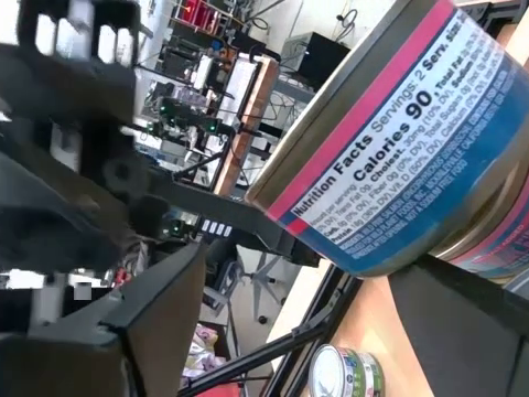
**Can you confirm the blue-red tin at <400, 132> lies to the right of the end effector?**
yes

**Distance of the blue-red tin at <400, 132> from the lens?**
about 83 mm

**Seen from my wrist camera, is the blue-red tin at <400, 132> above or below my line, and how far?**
up 41 mm

